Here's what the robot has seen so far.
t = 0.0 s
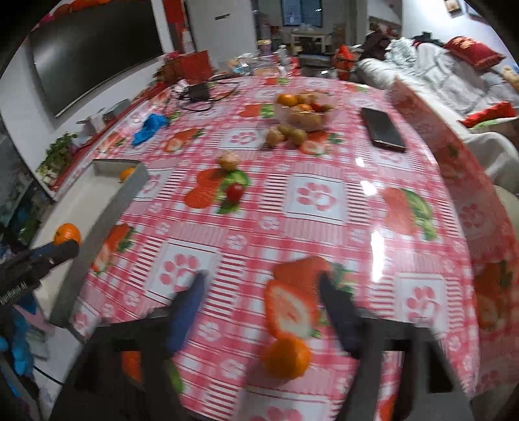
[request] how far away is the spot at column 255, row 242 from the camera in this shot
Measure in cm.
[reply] 20
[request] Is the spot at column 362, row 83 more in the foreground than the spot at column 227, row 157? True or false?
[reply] False.
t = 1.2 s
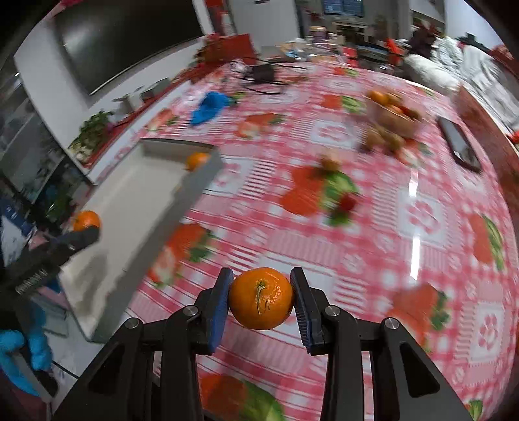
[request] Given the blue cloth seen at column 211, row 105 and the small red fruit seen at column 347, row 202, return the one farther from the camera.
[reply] blue cloth
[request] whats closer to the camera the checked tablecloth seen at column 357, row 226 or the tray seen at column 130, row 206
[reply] checked tablecloth
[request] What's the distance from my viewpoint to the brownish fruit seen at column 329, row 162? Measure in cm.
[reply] 21
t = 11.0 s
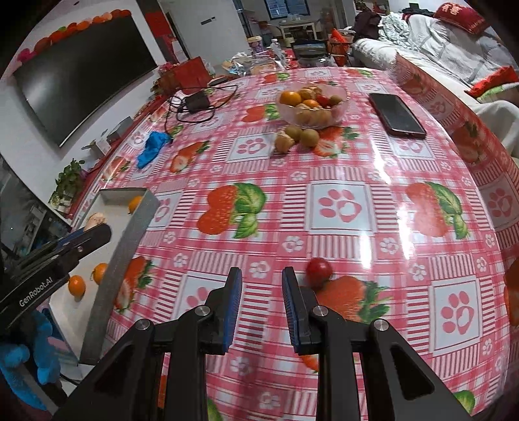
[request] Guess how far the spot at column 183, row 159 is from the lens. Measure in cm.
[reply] 34
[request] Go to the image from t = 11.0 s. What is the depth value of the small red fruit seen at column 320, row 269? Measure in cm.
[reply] 15
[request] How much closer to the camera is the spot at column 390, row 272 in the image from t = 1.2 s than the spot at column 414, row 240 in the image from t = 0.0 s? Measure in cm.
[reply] 3
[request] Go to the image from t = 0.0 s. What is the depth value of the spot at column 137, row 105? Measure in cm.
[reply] 156
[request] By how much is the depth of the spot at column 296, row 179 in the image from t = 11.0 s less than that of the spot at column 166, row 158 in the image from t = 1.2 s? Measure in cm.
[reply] 6
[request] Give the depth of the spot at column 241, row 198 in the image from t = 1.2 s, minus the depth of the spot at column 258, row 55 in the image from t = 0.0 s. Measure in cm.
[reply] -68
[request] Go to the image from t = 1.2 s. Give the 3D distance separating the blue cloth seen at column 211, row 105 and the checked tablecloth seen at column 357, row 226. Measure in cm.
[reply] 37
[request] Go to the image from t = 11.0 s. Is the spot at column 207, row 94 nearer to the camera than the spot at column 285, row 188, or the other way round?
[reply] spot at column 285, row 188
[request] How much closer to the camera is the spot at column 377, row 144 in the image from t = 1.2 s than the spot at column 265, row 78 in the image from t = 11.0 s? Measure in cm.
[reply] 27
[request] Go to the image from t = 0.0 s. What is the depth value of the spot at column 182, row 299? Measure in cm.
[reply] 8
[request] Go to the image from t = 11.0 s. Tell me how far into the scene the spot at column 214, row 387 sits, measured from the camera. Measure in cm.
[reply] 13
